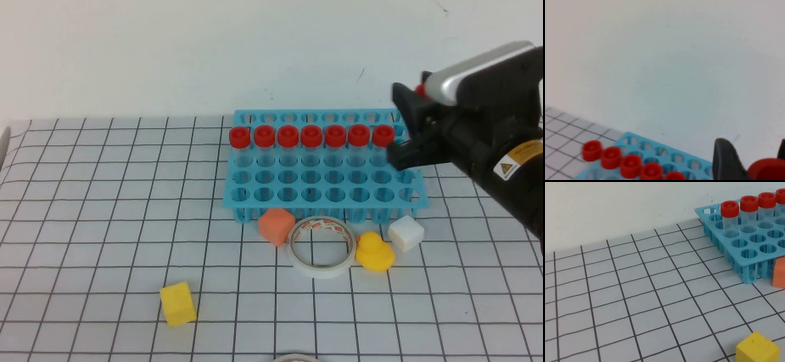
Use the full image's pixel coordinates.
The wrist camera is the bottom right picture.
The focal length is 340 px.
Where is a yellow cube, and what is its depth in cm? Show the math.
Location: (759, 352)
Edges: (735, 352), (779, 352)
Size in the image = 779 − 735 = 44 px
Physical size ≈ 4.7 cm
Depth = focal length × physical size / size in the image = 340 × 4.7 / 44 = 36.3 cm
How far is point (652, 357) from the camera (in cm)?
40.2
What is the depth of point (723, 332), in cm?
43.0
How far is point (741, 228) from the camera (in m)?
0.56
